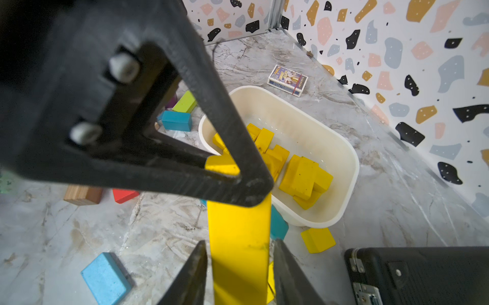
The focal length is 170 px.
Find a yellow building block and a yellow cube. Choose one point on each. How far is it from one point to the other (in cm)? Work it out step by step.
Yellow building block: pixel (318, 238), depth: about 24.1 cm
Yellow cube: pixel (323, 180), depth: about 28.1 cm
Gap across the image: about 7.5 cm
Depth gap = 28.1 - 24.1 = 4.0 cm
Total distance = sqrt(gap across the image^2 + depth gap^2) = sqrt(7.5^2 + 4.0^2) = 8.5 cm
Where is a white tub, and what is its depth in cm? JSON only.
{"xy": [303, 136], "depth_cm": 33.0}
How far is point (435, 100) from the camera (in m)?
0.338
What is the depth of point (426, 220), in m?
0.299
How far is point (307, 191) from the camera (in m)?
0.253
